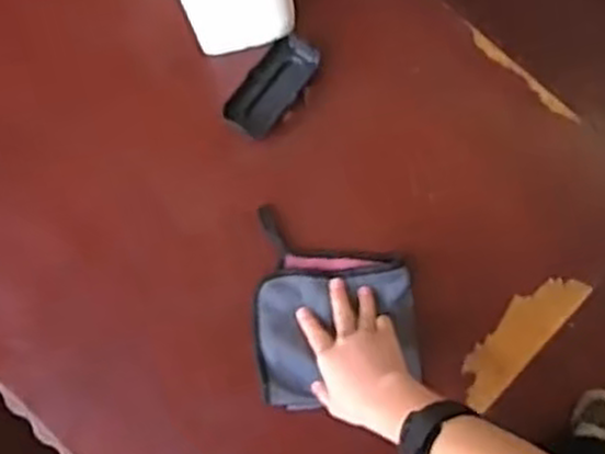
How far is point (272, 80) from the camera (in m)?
0.821
